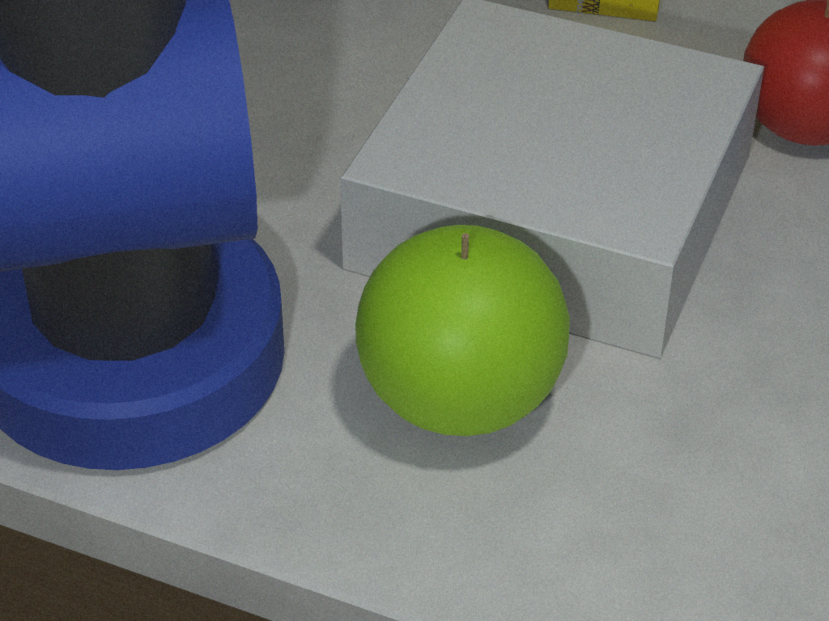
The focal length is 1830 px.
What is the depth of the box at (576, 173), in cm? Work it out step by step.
True size ≈ 14.5 cm
Opposite edges: (381, 118), (722, 215)
Apparent size = √((722 - 381)² + (215 - 118)²) = 355 px
Depth = focal length · true size / apparent size = 1830 · 14.5 / 355 = 74.7 cm
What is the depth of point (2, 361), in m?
0.654
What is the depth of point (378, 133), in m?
0.726
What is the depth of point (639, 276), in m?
0.681
